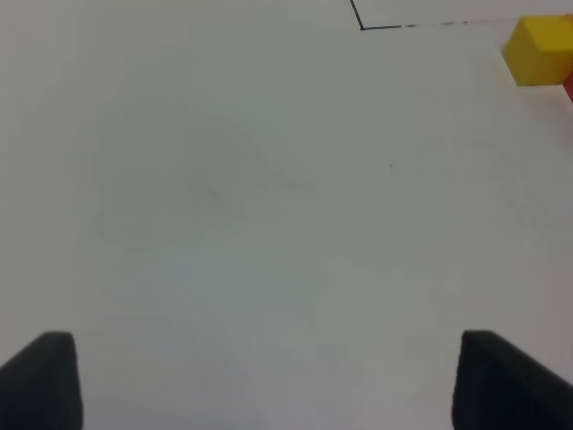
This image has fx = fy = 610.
How far in the gripper's pointing direction does the yellow cube lie beyond the fingertips?
1: 37 centimeters 2: 70 centimeters
1
Q: lateral offset of the yellow cube from the end effector's fingertips.
1: left: 21 centimeters 2: right: 21 centimeters
2
